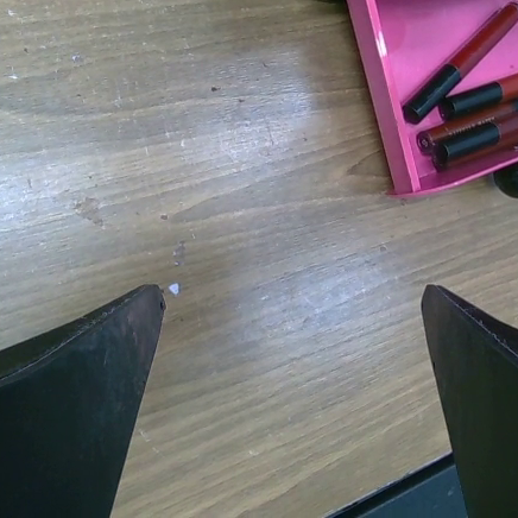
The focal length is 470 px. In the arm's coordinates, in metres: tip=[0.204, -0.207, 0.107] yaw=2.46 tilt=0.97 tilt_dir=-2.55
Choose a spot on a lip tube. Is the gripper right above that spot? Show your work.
Lip tube: pixel (452, 73)
Going straight down, the gripper lands at: (227, 281)
Gap right in the picture ≈ 0.121 m
Gap up in the picture ≈ 0.113 m
Picture right, in the arm's axes = (cos(yaw), sin(yaw)) = (cos(2.46), sin(2.46)) = (-0.777, 0.630)
Picture up, in the arm's axes = (-sin(yaw), cos(yaw)) = (-0.630, -0.777)
Move = gap right * picture right + gap up * picture up = 0.121 * (-0.777, 0.630) + 0.113 * (-0.630, -0.777) = (-0.165, -0.012) m
Target = tip + move = (0.204, -0.207) + (-0.165, -0.012) = (0.039, -0.219) m
Length of the move = sqrt((-0.165)^2 + (-0.012)^2) = 0.165 m
Lined up (within 0.02 m)? 0.165 >= 0.02, so no
